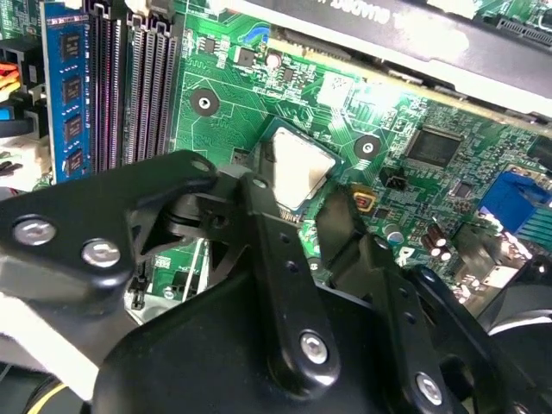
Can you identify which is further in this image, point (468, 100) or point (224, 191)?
point (224, 191)

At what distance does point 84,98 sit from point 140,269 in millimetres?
95

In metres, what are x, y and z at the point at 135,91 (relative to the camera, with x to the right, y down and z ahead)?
(-0.057, -0.047, 0.140)

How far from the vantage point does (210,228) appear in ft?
0.356

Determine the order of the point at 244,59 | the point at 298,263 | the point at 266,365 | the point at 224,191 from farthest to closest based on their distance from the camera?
the point at 244,59
the point at 224,191
the point at 298,263
the point at 266,365

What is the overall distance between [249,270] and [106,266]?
0.032m

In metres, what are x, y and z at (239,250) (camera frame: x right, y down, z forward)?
(-0.010, 0.013, 0.096)

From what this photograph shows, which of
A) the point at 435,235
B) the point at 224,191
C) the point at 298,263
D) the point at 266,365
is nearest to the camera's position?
the point at 266,365

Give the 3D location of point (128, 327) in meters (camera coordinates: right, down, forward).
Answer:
(-0.028, 0.023, 0.064)

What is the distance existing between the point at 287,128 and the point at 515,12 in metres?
0.095

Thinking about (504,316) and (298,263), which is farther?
(504,316)

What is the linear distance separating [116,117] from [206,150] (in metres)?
0.040

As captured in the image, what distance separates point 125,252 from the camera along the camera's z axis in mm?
67

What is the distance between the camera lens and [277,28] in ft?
0.236

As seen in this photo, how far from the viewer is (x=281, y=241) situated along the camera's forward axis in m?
0.088

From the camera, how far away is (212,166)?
0.111m

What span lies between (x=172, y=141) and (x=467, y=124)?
0.432 feet

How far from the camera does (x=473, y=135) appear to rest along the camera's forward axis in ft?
0.498

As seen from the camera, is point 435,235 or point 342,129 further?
point 435,235

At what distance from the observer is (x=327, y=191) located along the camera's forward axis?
0.162m

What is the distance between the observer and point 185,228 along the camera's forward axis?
4.11 inches

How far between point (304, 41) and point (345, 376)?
69 millimetres

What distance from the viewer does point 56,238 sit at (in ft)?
0.202
